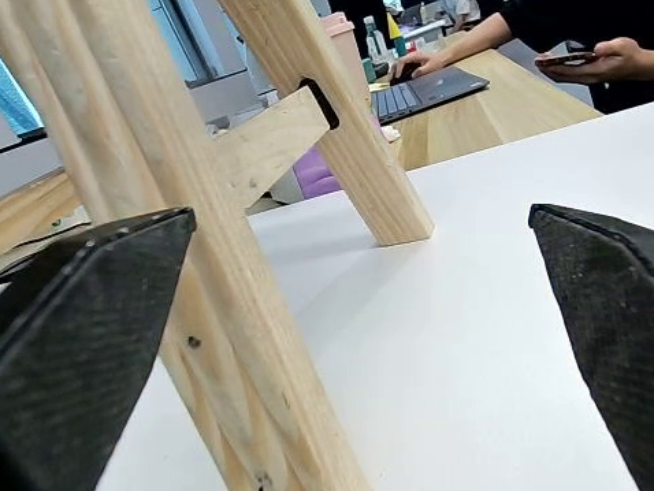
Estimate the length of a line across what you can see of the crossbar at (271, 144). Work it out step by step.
Real size ≈ 2.8 cm
Edge pixels: (256, 116), (286, 171)
Apparent size = √((286 - 256)² + (171 - 116)²) = 63 px
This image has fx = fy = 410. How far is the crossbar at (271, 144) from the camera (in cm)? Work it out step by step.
Distance = focal length × real size / apparent size = 410 × 2.8 / 63 = 18.2 cm
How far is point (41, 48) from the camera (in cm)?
11.6
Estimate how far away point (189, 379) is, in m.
0.13
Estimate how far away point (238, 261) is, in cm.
12.4
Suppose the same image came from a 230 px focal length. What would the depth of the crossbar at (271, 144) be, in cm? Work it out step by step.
Distance = focal length × real size / apparent size = 230 × 2.8 / 63 = 10.2 cm
